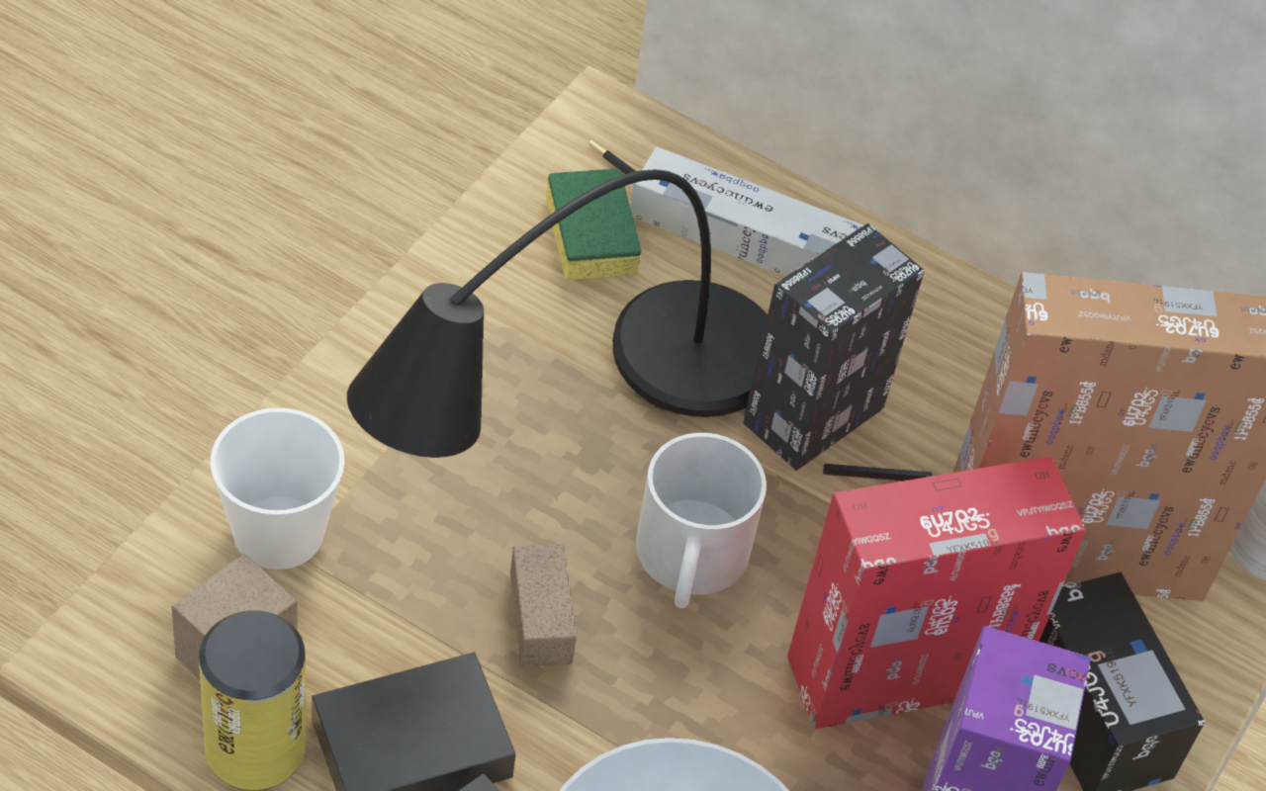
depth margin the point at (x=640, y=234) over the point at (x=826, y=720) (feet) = 0.9
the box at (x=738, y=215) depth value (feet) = 6.3
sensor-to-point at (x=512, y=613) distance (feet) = 5.7
